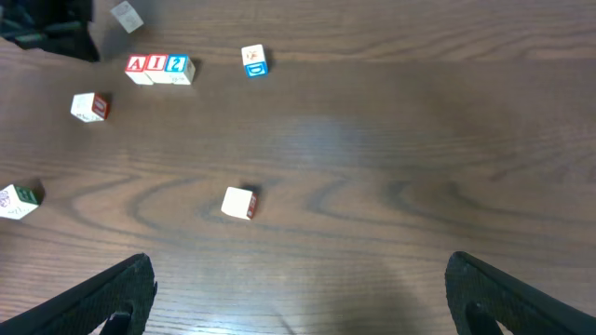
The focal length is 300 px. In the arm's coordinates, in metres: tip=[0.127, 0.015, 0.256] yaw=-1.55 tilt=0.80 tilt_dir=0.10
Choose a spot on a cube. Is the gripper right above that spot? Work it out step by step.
Cube: at (238, 205)
Spot straight below the gripper: (316, 280)
Offset right in the image ≈ -0.087 m
Offset up in the image ≈ 0.083 m
Image right, in the arm's axes = (cos(yaw), sin(yaw)) = (cos(-1.55), sin(-1.55)) = (0.021, -1.000)
Image up, in the arm's axes = (-sin(yaw), cos(yaw)) = (1.000, 0.021)
Move = offset right · image right + offset up · image up = -0.087 · (0.021, -1.000) + 0.083 · (1.000, 0.021) = (0.081, 0.089) m
Goal = tip + move = (0.127, 0.015) + (0.081, 0.089) = (0.208, 0.104) m
Distance to move = √(0.081² + 0.089²) = 0.120 m
Lined up (within 0.02 m)? 0.120 ≥ 0.02, so no
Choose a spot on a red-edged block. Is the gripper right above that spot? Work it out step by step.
Red-edged block: at (160, 77)
Spot straight below the gripper: (316, 280)
Offset right in the image ≈ -0.219 m
Offset up in the image ≈ 0.275 m
Image right, in the arm's axes = (cos(yaw), sin(yaw)) = (cos(-1.55), sin(-1.55)) = (0.021, -1.000)
Image up, in the arm's axes = (-sin(yaw), cos(yaw)) = (1.000, 0.021)
Move = offset right · image right + offset up · image up = -0.219 · (0.021, -1.000) + 0.275 · (1.000, 0.021) = (0.270, 0.225) m
Goal = tip + move = (0.127, 0.015) + (0.270, 0.225) = (0.397, 0.240) m
Distance to move = √(0.270² + 0.225²) = 0.351 m
Lined up (within 0.02 m)? 0.351 ≥ 0.02, so no
